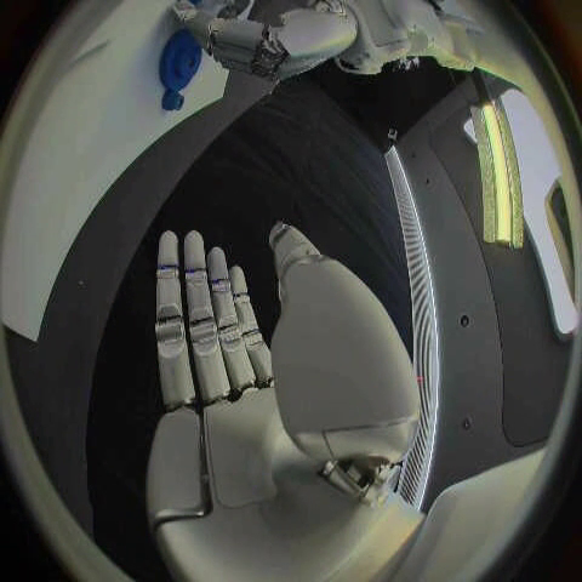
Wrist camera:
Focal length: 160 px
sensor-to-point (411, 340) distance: 129 cm
